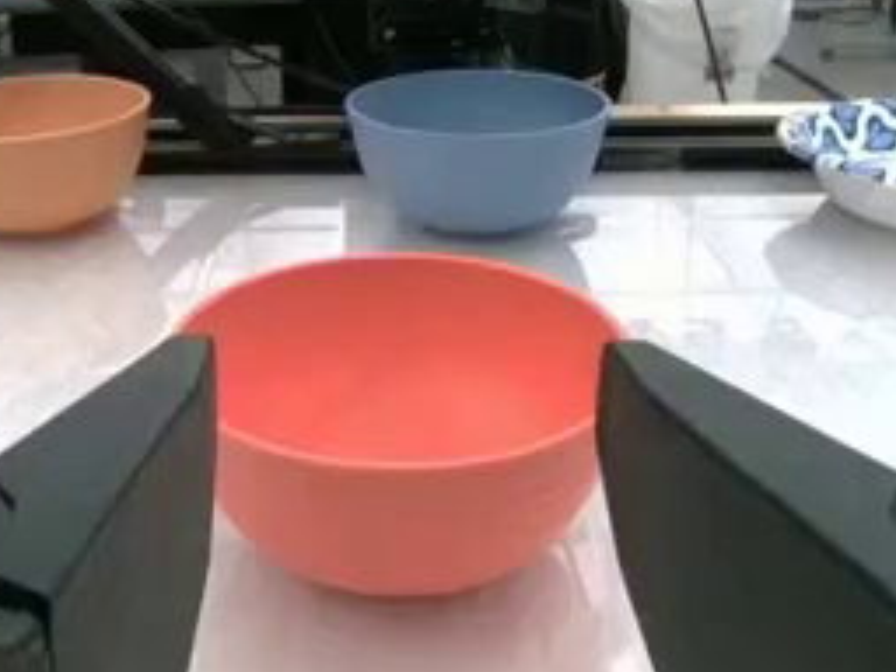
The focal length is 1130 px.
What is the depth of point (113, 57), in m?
0.78
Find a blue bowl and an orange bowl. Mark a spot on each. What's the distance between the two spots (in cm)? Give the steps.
Blue bowl: pixel (481, 183), depth: about 60.6 cm
Orange bowl: pixel (22, 148), depth: about 62.5 cm
Offset in the image plane: about 25.1 cm
Depth offset = 62.5 - 60.6 = 1.9 cm
Straight-line distance = sqrt(offset in the image plane^2 + depth offset^2) = sqrt(25.1^2 + 1.9^2) = 25.2 cm
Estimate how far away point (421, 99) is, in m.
0.69
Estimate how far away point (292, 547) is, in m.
0.31
